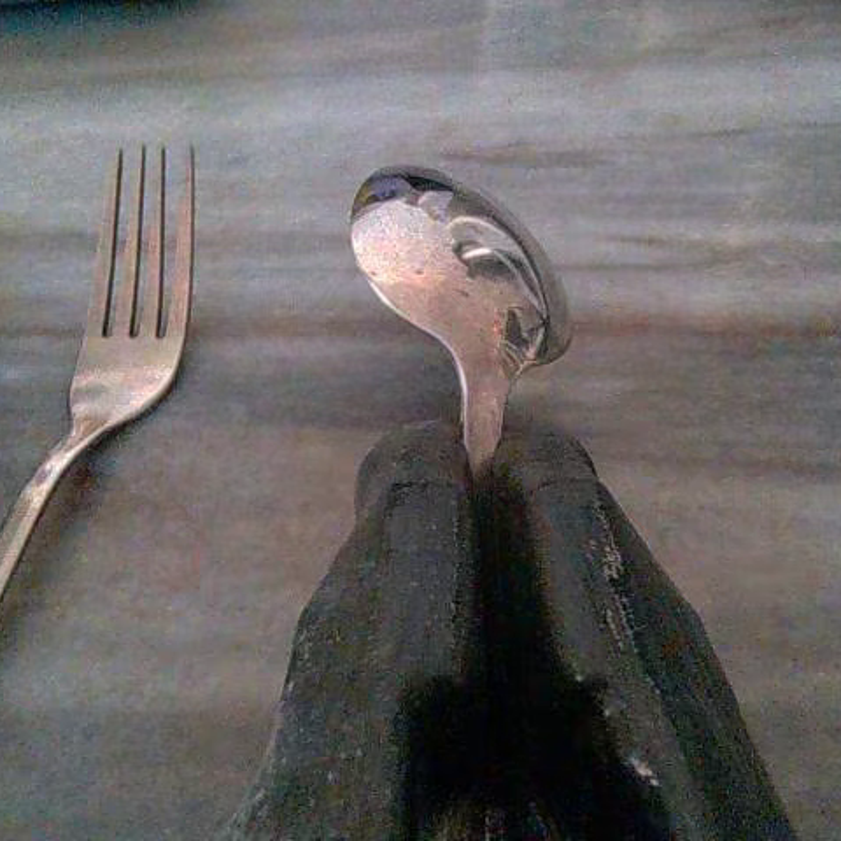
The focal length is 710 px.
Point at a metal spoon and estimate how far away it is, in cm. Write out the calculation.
Pixel: (458, 270)
Opposite edges: (416, 325), (541, 251)
Size in pixels = sqrt((541 - 416)**2 + (325 - 251)**2) = 145 px
Real size ~ 2.6 cm
Distance = focal length * real size / size in pixels = 710 * 2.6 / 145 = 12.7 cm
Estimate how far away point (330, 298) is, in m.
0.141
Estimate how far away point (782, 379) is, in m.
0.119
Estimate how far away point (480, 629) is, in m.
0.063
